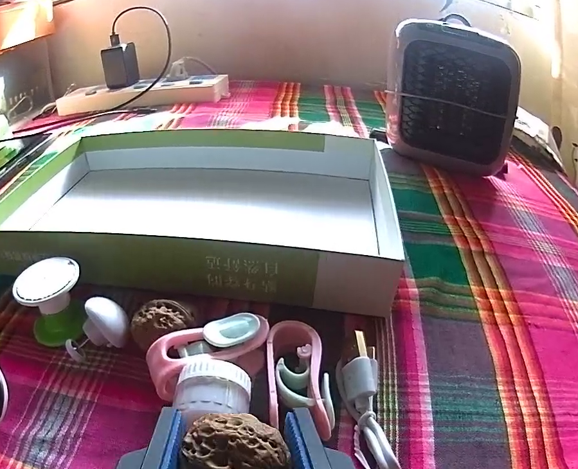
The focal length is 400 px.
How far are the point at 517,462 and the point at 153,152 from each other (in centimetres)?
31.6

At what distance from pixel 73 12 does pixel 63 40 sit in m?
0.059

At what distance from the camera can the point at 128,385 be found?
0.480 ft

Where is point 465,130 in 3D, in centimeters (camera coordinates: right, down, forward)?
(15.4, -9.6, 31.4)

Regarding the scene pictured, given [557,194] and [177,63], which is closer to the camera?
[557,194]

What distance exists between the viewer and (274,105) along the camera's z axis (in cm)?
49.4

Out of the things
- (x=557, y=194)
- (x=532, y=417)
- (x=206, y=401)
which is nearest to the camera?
(x=206, y=401)

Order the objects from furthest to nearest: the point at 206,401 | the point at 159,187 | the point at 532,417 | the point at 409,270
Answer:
the point at 159,187 → the point at 409,270 → the point at 532,417 → the point at 206,401

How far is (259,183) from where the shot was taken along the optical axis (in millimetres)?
291

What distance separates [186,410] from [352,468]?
0.060 meters

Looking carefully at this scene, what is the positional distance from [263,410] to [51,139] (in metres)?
0.405

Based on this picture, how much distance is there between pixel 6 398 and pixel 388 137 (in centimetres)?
35.8

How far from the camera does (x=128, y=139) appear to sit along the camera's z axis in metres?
0.301

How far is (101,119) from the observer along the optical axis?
47.0cm

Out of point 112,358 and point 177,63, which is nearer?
point 112,358

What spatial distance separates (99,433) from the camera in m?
0.125

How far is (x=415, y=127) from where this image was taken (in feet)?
1.084

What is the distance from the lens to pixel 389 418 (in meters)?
0.141

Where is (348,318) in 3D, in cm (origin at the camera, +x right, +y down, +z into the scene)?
(2.9, 4.0, 18.6)

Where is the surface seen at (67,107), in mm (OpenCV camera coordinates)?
(-321, -211, 515)

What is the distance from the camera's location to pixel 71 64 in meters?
0.626

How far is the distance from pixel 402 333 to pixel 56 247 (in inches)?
7.11

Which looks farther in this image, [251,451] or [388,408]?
[388,408]
